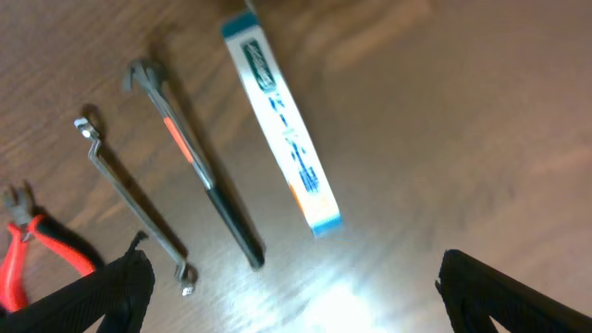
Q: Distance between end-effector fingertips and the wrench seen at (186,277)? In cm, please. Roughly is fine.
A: Approximately 19 cm
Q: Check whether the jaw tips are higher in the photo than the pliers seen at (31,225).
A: No
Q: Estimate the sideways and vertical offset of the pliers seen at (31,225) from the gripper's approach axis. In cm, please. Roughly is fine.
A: 21 cm to the left, then 7 cm down
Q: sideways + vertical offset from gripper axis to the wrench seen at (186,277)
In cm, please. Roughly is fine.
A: 9 cm to the left, then 12 cm down
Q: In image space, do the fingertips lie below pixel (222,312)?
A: No
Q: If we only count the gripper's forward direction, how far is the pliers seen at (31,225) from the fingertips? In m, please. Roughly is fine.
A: Approximately 0.12 m
